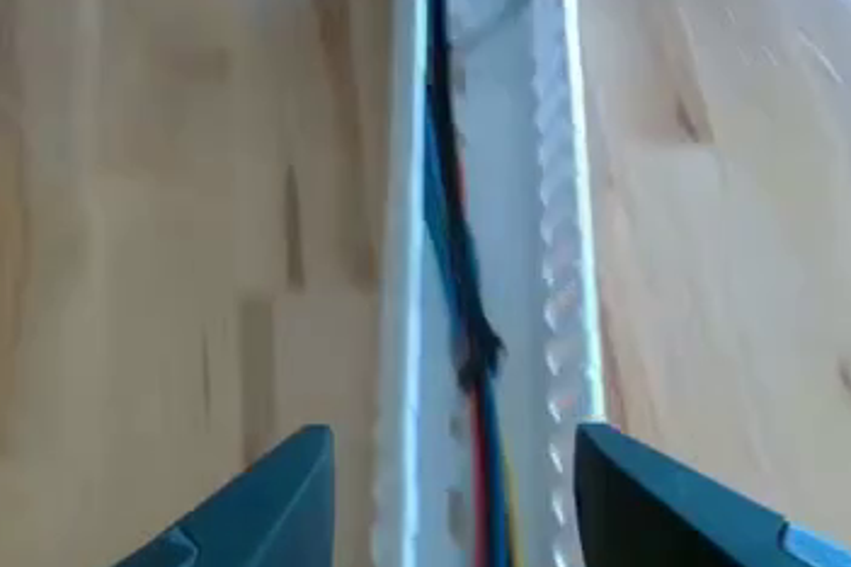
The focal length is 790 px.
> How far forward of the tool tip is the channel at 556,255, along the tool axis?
15.7 centimetres.
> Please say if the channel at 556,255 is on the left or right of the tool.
Right.
